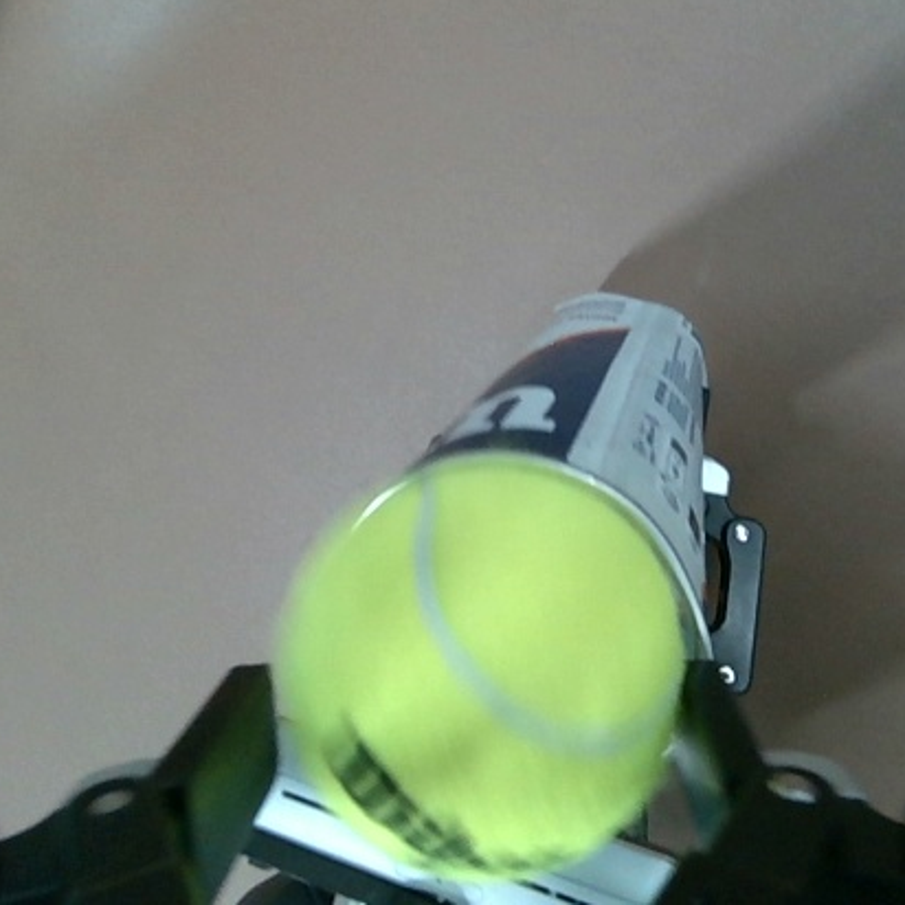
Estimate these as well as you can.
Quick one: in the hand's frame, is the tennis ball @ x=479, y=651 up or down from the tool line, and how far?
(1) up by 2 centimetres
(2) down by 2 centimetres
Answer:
(1) up by 2 centimetres
